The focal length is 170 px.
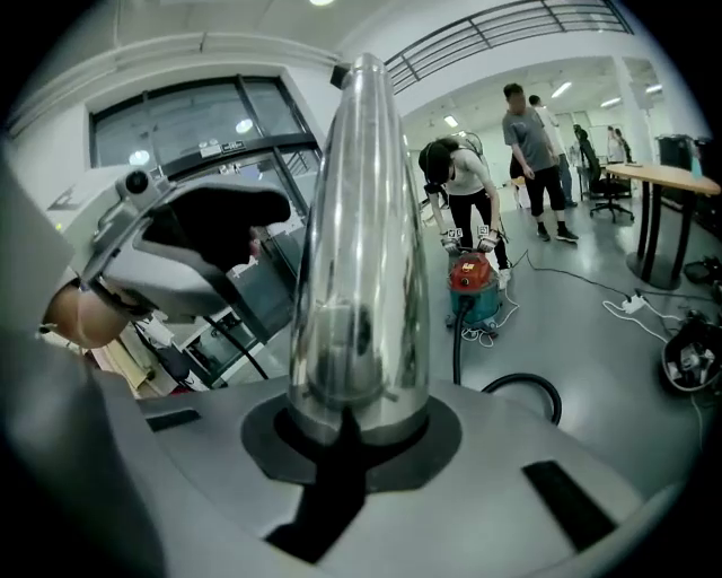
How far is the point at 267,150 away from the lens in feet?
7.23

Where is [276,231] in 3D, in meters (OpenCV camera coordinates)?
(-1.183, -0.763, 2.390)

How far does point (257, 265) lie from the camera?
7.226ft

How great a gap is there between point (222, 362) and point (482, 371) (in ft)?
9.10

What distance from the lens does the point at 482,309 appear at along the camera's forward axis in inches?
34.69

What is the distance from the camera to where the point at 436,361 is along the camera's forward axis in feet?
3.20

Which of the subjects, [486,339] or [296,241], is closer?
[486,339]

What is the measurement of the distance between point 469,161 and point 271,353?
261.6 cm

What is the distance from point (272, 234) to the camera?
7.691ft

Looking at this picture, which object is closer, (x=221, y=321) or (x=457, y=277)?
(x=457, y=277)

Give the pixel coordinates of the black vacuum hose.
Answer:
[520,377]

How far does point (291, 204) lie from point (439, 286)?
2478 millimetres

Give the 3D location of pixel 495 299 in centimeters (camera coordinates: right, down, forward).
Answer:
(85.9, 10.5, 87.2)

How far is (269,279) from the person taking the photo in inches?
91.06

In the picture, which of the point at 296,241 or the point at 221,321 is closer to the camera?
the point at 221,321

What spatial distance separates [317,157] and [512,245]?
360.9 cm

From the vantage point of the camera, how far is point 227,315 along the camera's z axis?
1906mm

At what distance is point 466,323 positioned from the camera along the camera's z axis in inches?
38.85
